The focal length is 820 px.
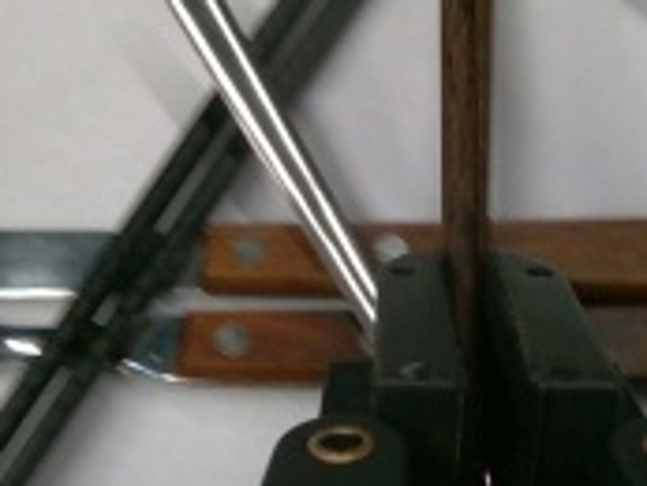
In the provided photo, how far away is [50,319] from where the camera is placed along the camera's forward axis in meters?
0.16

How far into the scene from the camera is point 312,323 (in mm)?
147

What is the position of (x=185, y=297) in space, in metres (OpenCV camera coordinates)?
(-0.027, 0.011, 0.161)

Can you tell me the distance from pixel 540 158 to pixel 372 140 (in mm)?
35

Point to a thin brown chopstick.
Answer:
[469, 31]

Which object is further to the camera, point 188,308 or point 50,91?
point 50,91

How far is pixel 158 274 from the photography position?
15.8 cm

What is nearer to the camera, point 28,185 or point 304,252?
point 304,252

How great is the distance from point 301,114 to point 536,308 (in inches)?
4.11

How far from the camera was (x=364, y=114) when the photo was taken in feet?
0.58

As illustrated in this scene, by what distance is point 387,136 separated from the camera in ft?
0.56

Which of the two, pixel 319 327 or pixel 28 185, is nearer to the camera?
pixel 319 327

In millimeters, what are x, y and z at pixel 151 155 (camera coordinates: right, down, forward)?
(-37, -19, 178)

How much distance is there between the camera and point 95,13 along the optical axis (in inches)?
7.85

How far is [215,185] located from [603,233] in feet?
0.25

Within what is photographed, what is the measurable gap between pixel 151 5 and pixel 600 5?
104 mm

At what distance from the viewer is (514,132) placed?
0.17m

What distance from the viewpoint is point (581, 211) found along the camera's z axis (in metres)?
0.16
